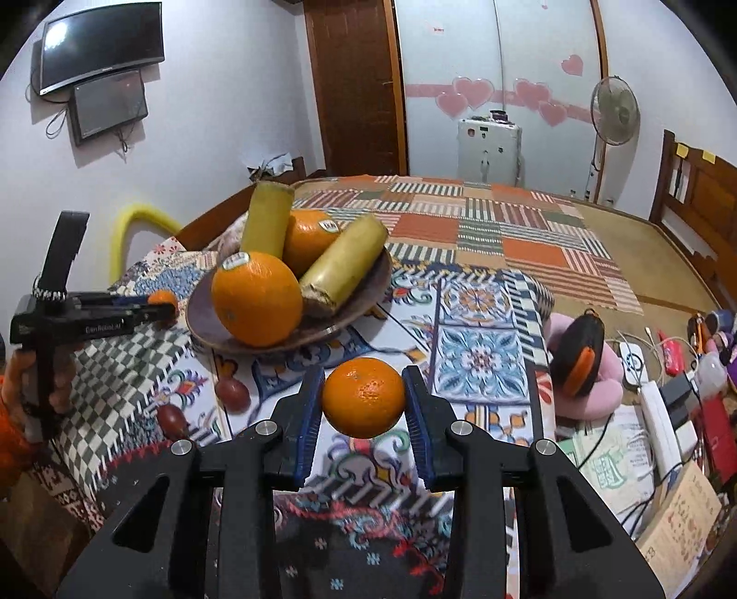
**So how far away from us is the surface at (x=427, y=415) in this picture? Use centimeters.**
8.4cm.

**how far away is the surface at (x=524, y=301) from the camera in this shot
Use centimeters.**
22.3cm.

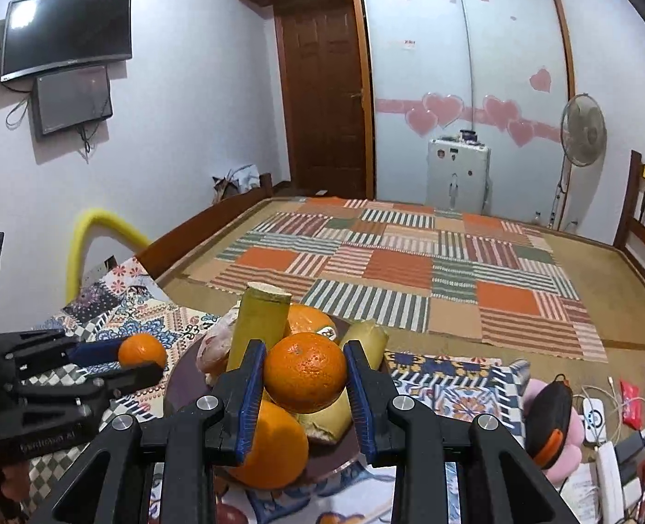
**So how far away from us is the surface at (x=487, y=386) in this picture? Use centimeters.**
22.1cm.

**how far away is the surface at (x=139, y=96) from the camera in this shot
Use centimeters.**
112.2cm.

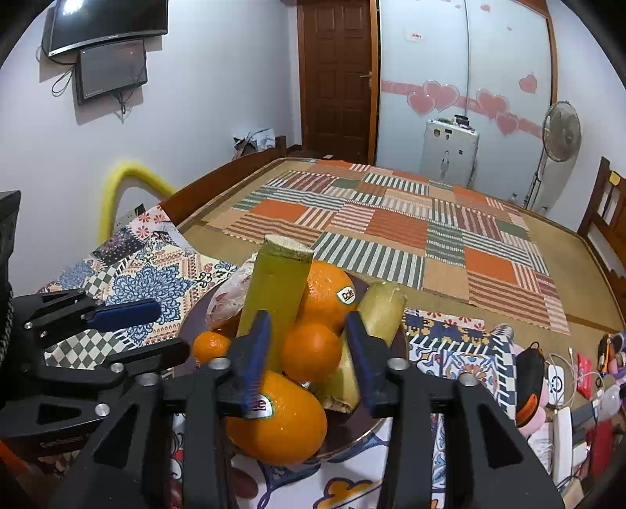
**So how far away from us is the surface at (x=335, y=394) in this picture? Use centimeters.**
13.1cm.

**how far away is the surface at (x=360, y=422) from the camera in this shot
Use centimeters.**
13.2cm.

